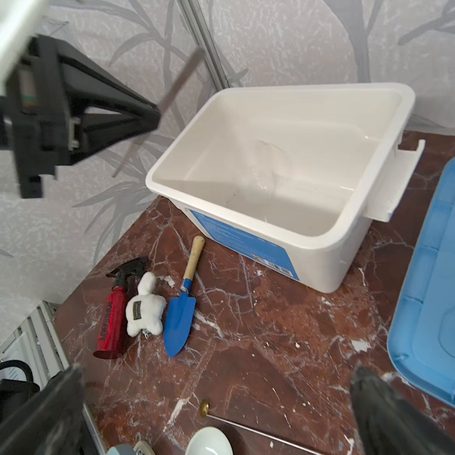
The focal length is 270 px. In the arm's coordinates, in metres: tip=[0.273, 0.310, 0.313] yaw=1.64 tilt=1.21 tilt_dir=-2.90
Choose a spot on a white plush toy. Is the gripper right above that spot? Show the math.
White plush toy: at (146, 306)
Where the gripper would land: (323, 440)
Gap right in the picture ≈ -0.246 m
Gap up in the picture ≈ 0.180 m
Picture right, in the arm's axes = (cos(yaw), sin(yaw)) = (cos(1.64), sin(1.64)) = (-0.069, 0.998)
Picture up, in the arm's axes = (-sin(yaw), cos(yaw)) = (-0.998, -0.069)
Move = gap right × picture right + gap up × picture up = -0.246 × (-0.069, 0.998) + 0.180 × (-0.998, -0.069) = (-0.163, -0.258) m
Target = tip + move = (0.273, 0.310) + (-0.163, -0.258) = (0.110, 0.052) m
Length of the move = √((-0.163)² + (-0.258)²) = 0.305 m
Lined up (within 0.02 m)? 0.305 ≥ 0.02, so no
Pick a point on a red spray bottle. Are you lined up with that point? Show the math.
Red spray bottle: at (111, 329)
Where the gripper would land: (323, 440)
Gap right in the picture ≈ -0.315 m
Gap up in the picture ≈ 0.154 m
Picture right, in the arm's axes = (cos(yaw), sin(yaw)) = (cos(1.64), sin(1.64)) = (-0.069, 0.998)
Picture up, in the arm's axes = (-sin(yaw), cos(yaw)) = (-0.998, -0.069)
Move = gap right × picture right + gap up × picture up = -0.315 × (-0.069, 0.998) + 0.154 × (-0.998, -0.069) = (-0.132, -0.325) m
Target = tip + move = (0.273, 0.310) + (-0.132, -0.325) = (0.141, -0.015) m
Length of the move = √((-0.132)² + (-0.325)²) = 0.351 m
Lined up (within 0.02 m)? 0.351 ≥ 0.02, so no
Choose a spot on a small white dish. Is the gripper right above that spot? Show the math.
Small white dish: at (209, 446)
Where the gripper would land: (323, 440)
Gap right in the picture ≈ -0.139 m
Gap up in the picture ≈ -0.002 m
Picture right, in the arm's axes = (cos(yaw), sin(yaw)) = (cos(1.64), sin(1.64)) = (-0.069, 0.998)
Picture up, in the arm's axes = (-sin(yaw), cos(yaw)) = (-0.998, -0.069)
Move = gap right × picture right + gap up × picture up = -0.139 × (-0.069, 0.998) + (-0.002) × (-0.998, -0.069) = (0.012, -0.139) m
Target = tip + move = (0.273, 0.310) + (0.012, -0.139) = (0.285, 0.171) m
Length of the move = √(0.012² + (-0.139)²) = 0.140 m
Lined up (within 0.02 m)? 0.140 ≥ 0.02, so no
